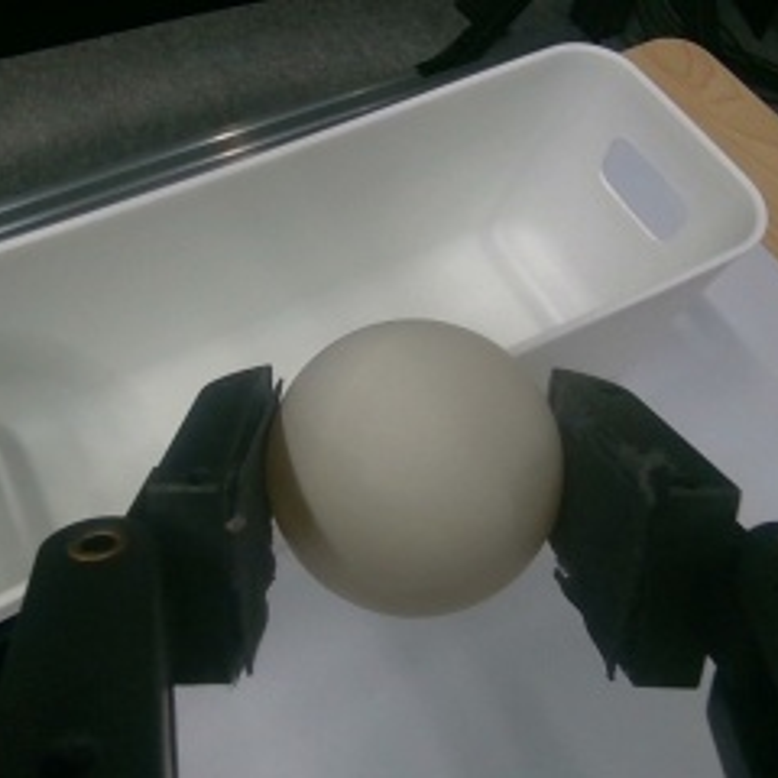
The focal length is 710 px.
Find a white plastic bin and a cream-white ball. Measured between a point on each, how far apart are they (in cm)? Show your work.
White plastic bin: at (523, 202), depth ≈ 30.5 cm
Cream-white ball: at (413, 439), depth ≈ 8.5 cm
Offset across the image ≈ 11.2 cm
Depth offset = 30.5 − 8.5 = 22.0 cm
Distance = √(offset across the image² + depth offset²) = √(11.2² + 22.0²) = 24.7 cm
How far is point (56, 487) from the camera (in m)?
0.263
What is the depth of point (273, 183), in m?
0.228
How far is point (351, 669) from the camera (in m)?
0.239
